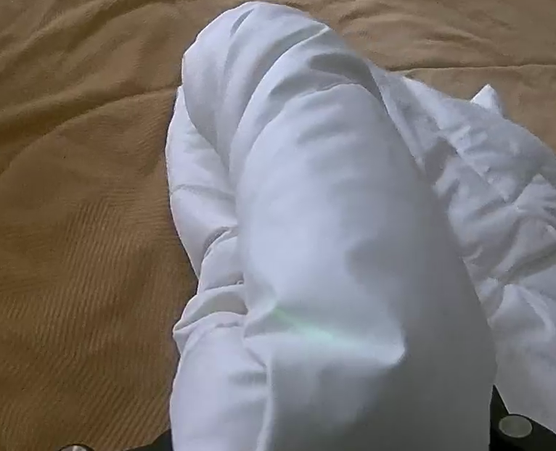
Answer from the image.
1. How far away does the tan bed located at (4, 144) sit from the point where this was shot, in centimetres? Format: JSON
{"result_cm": 22.6}
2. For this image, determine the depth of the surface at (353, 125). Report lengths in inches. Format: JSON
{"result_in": 3.8}
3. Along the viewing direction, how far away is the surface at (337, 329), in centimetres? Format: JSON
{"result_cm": 6.7}
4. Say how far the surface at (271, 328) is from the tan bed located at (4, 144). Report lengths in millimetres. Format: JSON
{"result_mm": 233}
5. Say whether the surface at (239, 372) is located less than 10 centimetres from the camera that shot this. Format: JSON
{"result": true}
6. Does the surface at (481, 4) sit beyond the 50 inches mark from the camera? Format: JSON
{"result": false}
